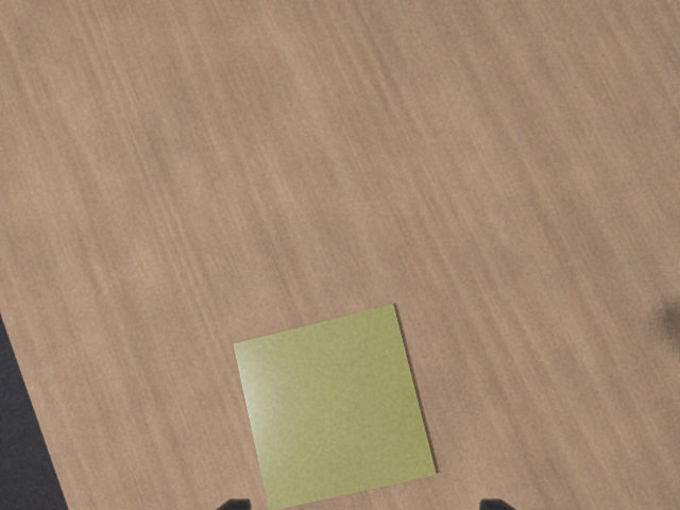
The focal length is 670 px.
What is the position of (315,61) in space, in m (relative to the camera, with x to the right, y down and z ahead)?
(-0.015, -0.117, 0.404)

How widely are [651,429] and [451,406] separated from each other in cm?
10.5

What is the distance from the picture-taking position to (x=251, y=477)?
0.382 m

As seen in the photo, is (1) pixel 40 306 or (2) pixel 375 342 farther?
(1) pixel 40 306

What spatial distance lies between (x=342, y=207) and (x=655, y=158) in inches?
6.91

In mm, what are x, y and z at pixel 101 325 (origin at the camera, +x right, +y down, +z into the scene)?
(-144, 43, 405)

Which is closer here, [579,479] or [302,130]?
[579,479]

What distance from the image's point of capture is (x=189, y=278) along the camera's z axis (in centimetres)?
40.0

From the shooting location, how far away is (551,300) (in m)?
0.371

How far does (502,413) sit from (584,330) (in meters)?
0.064

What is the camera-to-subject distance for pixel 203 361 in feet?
1.291

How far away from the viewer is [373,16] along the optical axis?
403 millimetres

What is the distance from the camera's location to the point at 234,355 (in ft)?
1.284

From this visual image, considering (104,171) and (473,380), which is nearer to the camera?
(473,380)

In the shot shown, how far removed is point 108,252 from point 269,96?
0.446 ft

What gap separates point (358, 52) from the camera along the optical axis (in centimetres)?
40.1

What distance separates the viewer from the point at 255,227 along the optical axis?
15.68 inches

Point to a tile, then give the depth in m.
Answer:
(334, 408), 0.377 m
